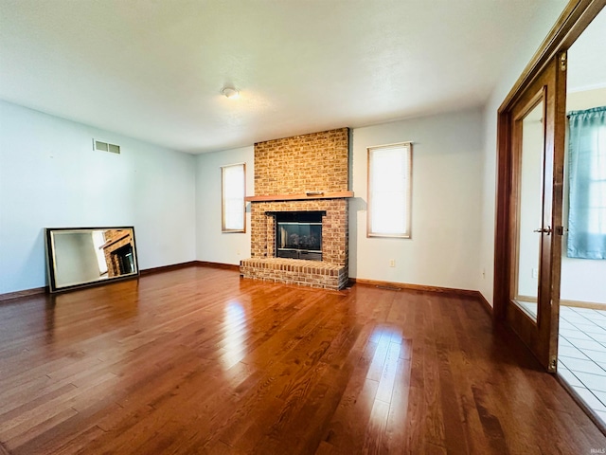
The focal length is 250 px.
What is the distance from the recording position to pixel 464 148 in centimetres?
355

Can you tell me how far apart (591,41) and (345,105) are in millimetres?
2268

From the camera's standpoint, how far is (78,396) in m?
1.51

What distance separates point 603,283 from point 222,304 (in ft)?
15.0

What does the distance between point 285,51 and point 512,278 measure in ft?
10.3

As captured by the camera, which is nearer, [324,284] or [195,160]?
[324,284]

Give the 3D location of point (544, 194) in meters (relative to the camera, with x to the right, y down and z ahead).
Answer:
(1.78, -0.24, 1.83)

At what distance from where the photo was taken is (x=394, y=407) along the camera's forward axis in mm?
1422

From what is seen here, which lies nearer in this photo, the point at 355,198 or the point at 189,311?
the point at 189,311

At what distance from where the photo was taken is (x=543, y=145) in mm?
1893

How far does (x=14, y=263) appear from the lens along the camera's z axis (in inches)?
137

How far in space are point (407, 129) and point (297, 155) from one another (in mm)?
1900

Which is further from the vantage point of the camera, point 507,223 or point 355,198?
point 355,198

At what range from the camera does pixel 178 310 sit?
2.98 metres

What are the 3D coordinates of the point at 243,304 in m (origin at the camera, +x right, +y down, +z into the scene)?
(-0.76, 0.99, 3.18)

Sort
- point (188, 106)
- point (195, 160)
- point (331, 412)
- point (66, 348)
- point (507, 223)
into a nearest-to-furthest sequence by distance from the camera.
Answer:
point (331, 412)
point (66, 348)
point (507, 223)
point (188, 106)
point (195, 160)

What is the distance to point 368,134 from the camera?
4.14 m

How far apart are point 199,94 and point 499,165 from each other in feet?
11.7

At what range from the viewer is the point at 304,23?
6.32 feet

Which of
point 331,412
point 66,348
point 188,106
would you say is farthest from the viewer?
point 188,106

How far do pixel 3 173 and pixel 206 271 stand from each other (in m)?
3.25

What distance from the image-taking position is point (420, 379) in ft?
5.49

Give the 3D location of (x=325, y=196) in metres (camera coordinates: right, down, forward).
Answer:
(0.38, -0.53, 4.29)
